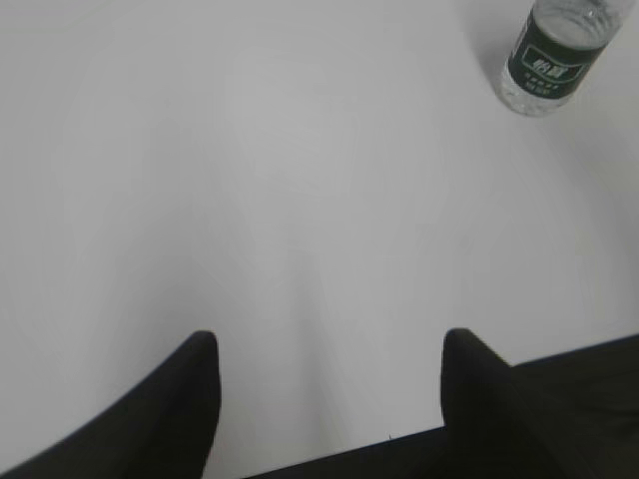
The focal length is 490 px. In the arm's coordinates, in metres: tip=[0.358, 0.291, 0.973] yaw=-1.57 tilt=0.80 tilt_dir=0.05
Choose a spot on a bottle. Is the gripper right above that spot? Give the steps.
Bottle: at (551, 55)
Spot straight below the gripper: (339, 420)
Offset right in the image ≈ 0.150 m
Offset up in the image ≈ 0.234 m
Image right, in the arm's axes = (cos(yaw), sin(yaw)) = (cos(-1.57), sin(-1.57)) = (0.001, -1.000)
Image up, in the arm's axes = (-sin(yaw), cos(yaw)) = (1.000, 0.001)
Move = offset right * image right + offset up * image up = 0.150 * (0.001, -1.000) + 0.234 * (1.000, 0.001) = (0.234, -0.150) m
New position = tip + move = (0.358, 0.291) + (0.234, -0.150) = (0.592, 0.141) m
Length of the move = sqrt(0.234^2 + (-0.150)^2) = 0.278 m
Lined up (within 0.02 m)? 0.278 >= 0.02, so no
